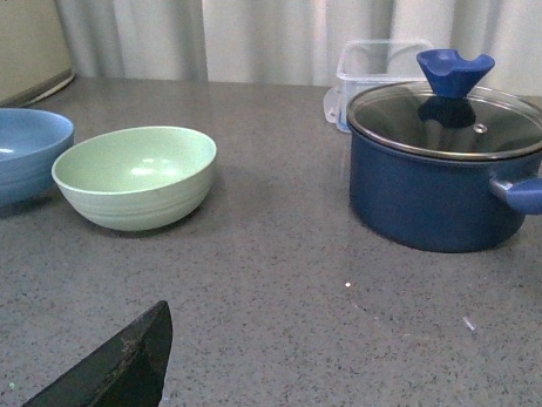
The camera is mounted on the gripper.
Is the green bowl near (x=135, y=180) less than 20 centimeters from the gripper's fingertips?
no
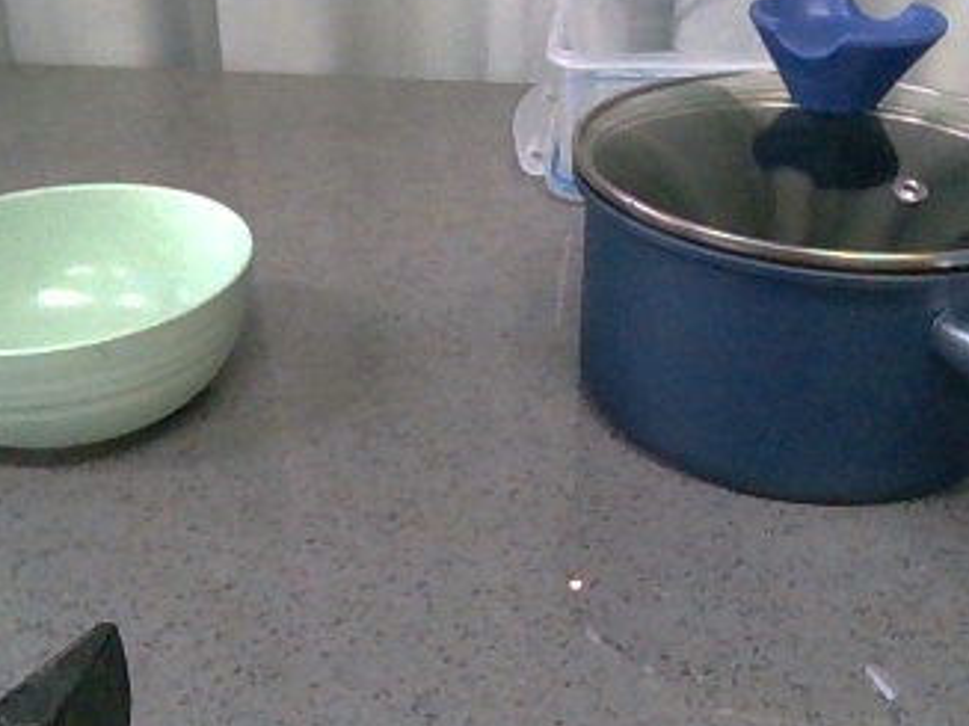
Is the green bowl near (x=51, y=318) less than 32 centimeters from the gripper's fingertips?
no
